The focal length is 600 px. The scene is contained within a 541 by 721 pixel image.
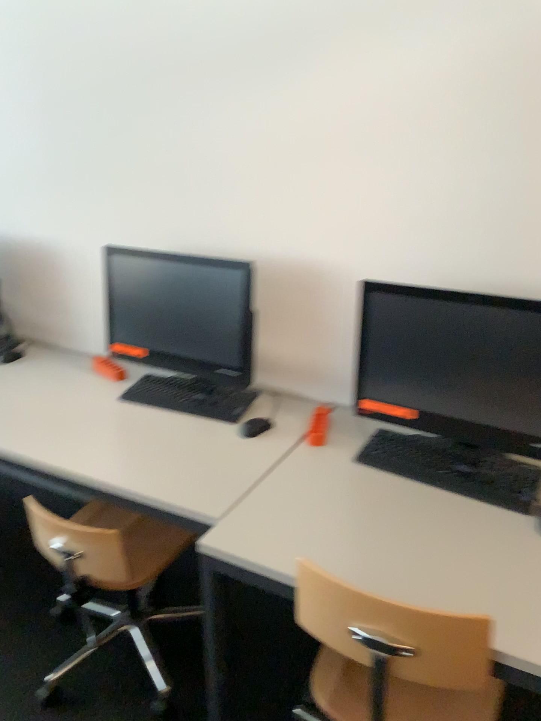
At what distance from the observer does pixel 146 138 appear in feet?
6.75

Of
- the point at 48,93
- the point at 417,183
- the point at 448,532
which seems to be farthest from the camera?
the point at 48,93

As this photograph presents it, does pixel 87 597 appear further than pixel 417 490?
Yes

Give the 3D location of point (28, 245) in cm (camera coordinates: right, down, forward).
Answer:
(-101, -45, 252)

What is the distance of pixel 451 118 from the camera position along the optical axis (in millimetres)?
1554

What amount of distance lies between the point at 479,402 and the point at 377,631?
25.6 inches

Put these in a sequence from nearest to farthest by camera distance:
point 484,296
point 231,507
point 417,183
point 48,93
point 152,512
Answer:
1. point 231,507
2. point 484,296
3. point 417,183
4. point 152,512
5. point 48,93

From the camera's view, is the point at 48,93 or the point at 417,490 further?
the point at 48,93

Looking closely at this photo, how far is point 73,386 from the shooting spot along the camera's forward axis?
2.07 meters

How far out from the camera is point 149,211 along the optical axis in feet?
7.05

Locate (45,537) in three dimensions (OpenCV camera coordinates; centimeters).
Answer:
(-69, 57, 184)

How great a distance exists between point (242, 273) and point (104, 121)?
834 mm

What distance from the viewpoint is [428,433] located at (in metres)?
1.67

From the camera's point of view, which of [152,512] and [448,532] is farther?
[152,512]

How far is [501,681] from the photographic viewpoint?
108 cm

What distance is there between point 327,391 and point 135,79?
122 centimetres

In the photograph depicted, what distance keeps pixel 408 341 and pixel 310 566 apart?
673 mm

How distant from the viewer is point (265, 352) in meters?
2.04

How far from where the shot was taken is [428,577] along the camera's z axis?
117 centimetres

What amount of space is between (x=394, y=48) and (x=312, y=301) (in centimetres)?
75

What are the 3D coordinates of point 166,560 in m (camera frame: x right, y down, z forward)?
(-0.30, 0.60, 1.74)

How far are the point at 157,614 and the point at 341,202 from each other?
1.43 m

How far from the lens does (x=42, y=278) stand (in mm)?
2541
